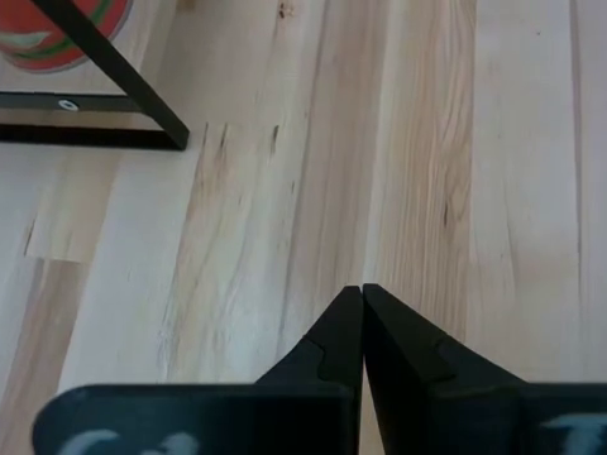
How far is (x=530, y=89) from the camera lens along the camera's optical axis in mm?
190

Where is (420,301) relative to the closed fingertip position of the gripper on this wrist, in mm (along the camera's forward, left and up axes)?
(63, -35, -11)

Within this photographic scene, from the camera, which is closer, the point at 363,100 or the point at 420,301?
the point at 420,301

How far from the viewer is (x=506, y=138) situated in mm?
185

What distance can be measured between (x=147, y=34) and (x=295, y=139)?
0.261ft

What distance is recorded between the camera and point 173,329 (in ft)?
0.618

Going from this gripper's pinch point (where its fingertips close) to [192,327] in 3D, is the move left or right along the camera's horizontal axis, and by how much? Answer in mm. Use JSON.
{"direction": "left", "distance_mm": 65}

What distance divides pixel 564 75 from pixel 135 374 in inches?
9.57

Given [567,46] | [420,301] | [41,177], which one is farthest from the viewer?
[41,177]

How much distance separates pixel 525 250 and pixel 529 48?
103mm

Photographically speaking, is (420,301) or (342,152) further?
(342,152)

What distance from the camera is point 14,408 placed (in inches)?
7.54

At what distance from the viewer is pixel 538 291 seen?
0.164 m

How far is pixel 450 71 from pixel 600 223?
3.86 inches

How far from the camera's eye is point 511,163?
0.181 meters

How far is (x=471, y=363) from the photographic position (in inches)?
2.46

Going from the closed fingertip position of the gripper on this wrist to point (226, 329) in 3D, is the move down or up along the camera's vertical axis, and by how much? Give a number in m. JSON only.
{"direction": "down", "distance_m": 0.025}

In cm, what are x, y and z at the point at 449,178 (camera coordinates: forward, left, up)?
(18.5, -6.7, 2.2)

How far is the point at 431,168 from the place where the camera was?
18.8cm

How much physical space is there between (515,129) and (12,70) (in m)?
0.230

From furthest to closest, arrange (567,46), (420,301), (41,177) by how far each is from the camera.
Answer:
1. (41,177)
2. (567,46)
3. (420,301)

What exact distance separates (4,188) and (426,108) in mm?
228

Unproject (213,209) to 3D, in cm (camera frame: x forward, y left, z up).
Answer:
(20.2, 4.4, 0.9)

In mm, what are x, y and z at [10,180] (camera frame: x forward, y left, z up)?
(229, 160, 26)

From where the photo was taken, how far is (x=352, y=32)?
21.7 centimetres

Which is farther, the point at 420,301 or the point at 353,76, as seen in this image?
the point at 353,76

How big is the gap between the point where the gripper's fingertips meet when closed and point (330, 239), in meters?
0.080
